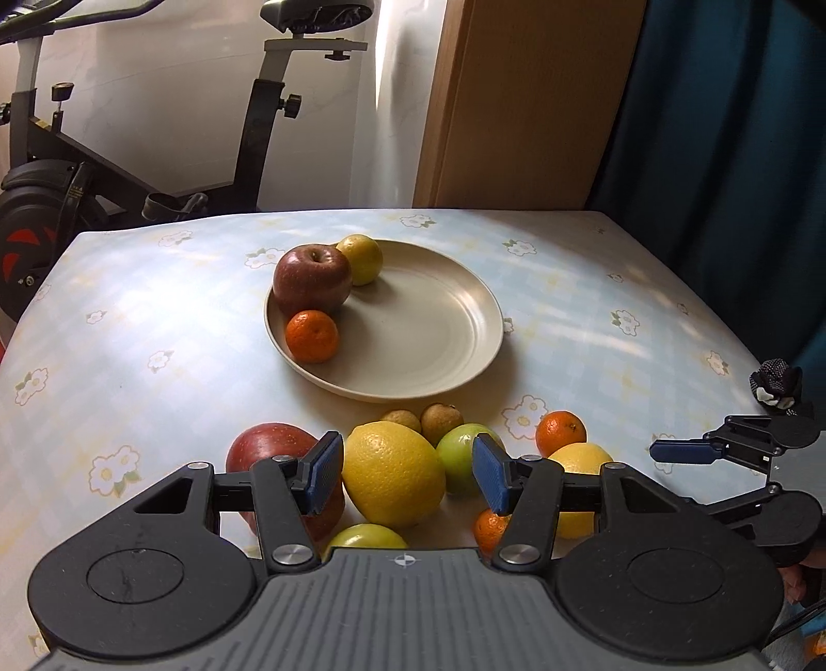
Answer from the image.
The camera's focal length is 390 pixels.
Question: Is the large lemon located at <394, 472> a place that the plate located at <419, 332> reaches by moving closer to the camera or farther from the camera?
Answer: Closer.

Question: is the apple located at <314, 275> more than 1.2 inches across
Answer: Yes.

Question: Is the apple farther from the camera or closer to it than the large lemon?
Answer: Farther.

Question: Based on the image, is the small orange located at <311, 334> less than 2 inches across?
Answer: Yes.

